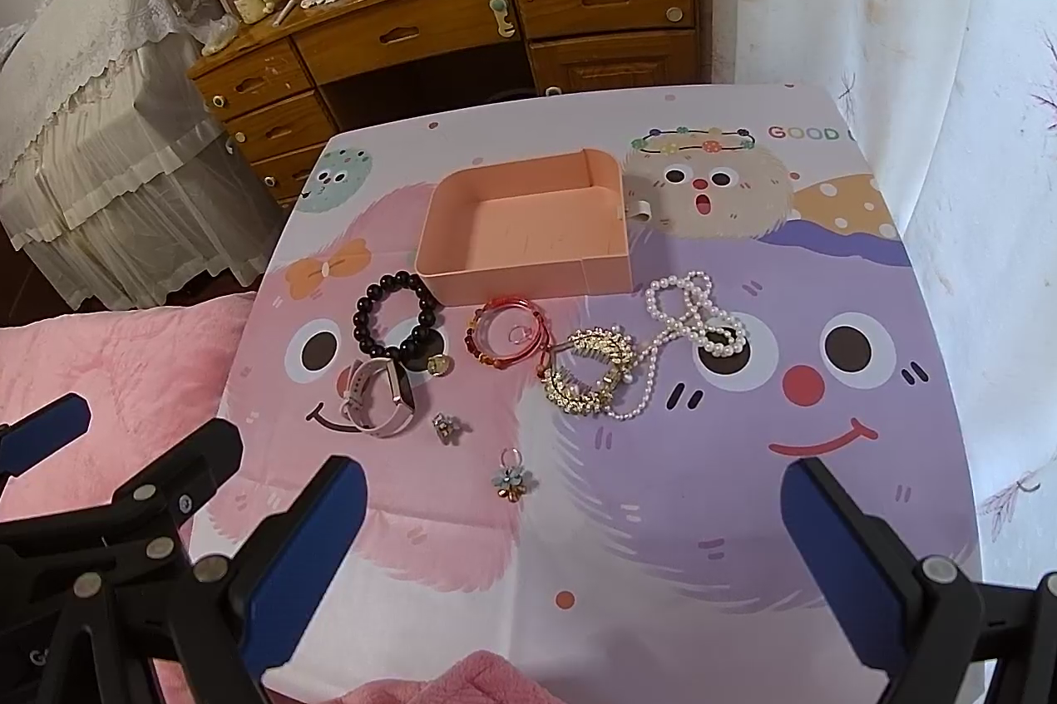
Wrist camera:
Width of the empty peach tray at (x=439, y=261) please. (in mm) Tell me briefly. That'd be about 186 mm.
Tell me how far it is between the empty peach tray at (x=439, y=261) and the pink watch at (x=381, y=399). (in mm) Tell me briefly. Somewhere around 132 mm.
